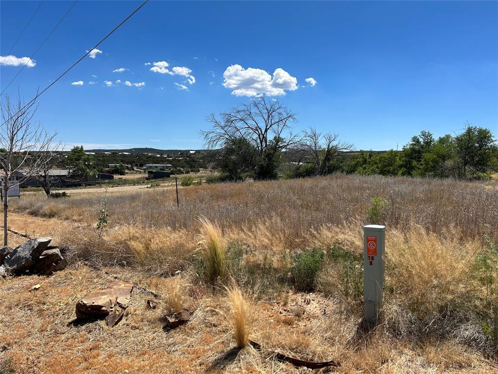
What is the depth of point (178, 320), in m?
3.48
